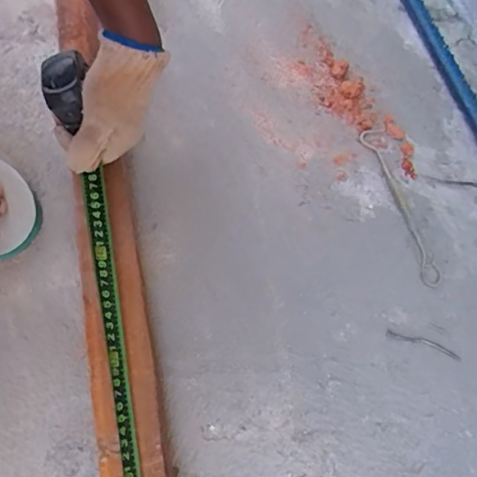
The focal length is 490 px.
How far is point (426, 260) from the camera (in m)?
0.547
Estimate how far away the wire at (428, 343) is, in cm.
49.0
